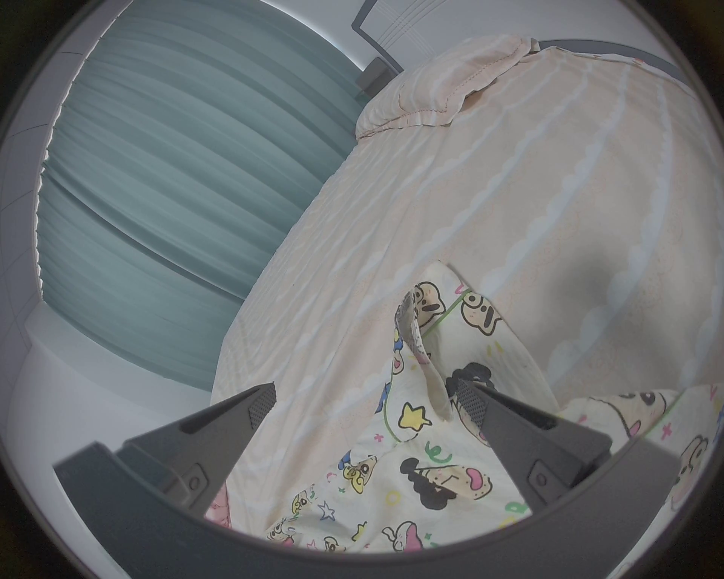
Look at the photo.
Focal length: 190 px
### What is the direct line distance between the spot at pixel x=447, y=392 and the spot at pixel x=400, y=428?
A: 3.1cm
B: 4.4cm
B

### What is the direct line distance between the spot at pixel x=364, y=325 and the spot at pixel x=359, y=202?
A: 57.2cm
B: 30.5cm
B

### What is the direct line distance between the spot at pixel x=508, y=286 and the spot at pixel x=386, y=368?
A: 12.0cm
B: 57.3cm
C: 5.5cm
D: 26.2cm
A

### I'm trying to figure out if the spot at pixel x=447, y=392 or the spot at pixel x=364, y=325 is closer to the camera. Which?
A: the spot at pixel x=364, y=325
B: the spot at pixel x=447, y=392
B

